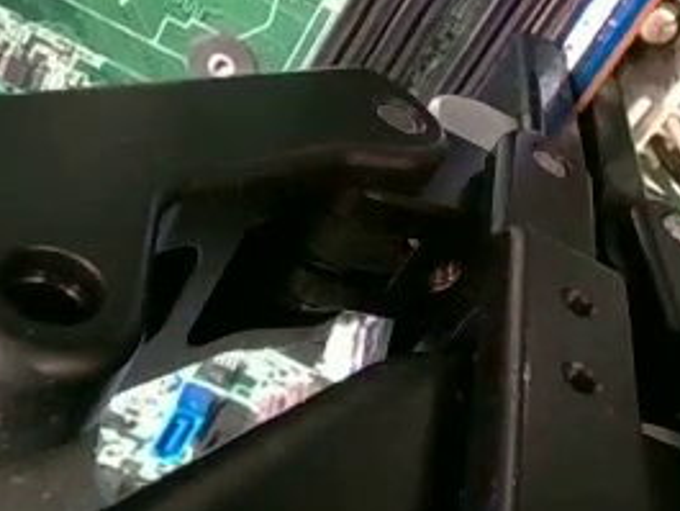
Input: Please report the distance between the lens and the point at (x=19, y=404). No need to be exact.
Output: 3 inches
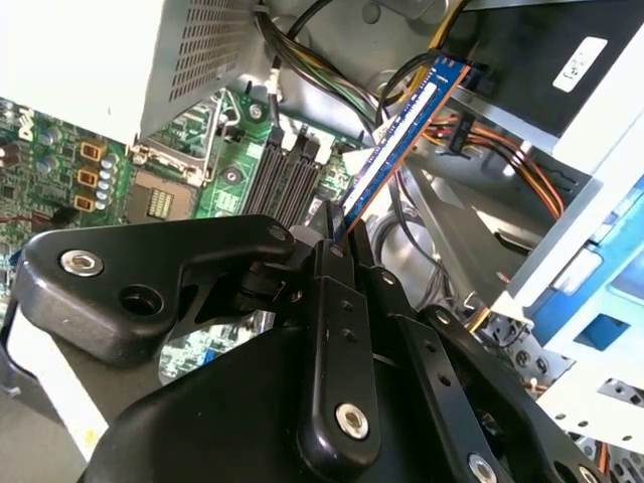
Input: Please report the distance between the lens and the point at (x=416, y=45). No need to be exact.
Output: 9 inches
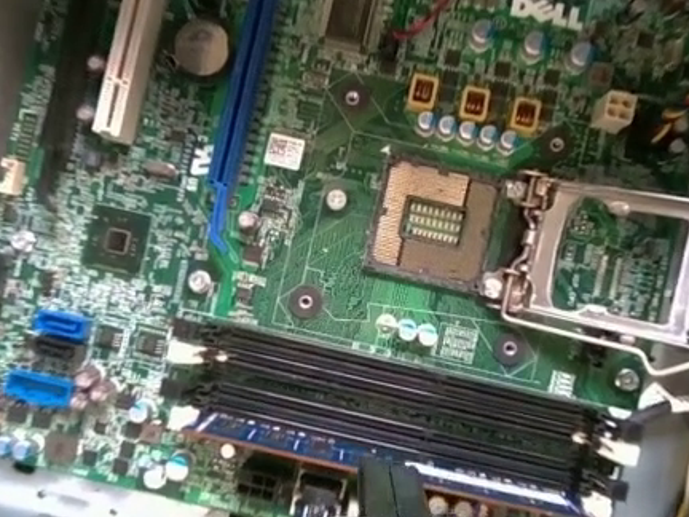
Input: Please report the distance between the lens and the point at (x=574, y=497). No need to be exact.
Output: 8 inches
